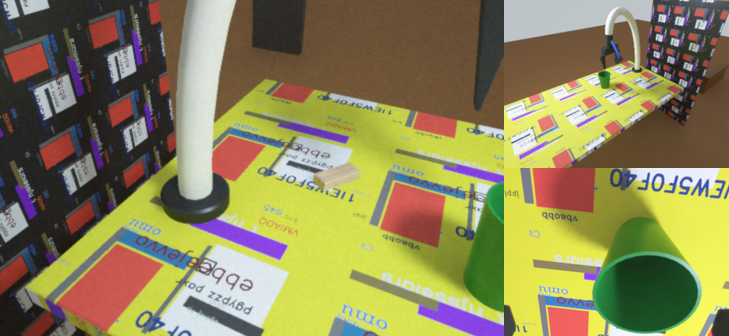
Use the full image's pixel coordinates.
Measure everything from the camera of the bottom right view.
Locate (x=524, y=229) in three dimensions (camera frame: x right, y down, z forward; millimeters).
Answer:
(-117, -29, 270)

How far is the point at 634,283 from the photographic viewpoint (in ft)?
0.812

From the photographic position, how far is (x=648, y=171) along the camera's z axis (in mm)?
230

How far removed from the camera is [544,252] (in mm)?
285

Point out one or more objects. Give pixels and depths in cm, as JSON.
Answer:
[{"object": "cup", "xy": [645, 280], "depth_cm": 25.1}]

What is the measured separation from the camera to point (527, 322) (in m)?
0.358

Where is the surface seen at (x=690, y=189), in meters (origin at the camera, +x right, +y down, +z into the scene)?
(0.080, -0.068, 0.237)

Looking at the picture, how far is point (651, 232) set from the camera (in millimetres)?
200

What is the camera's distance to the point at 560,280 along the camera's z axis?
30.8 cm

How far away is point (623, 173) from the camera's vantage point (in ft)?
0.761

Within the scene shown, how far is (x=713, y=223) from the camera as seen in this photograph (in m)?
0.254

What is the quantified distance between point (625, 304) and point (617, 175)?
139 millimetres
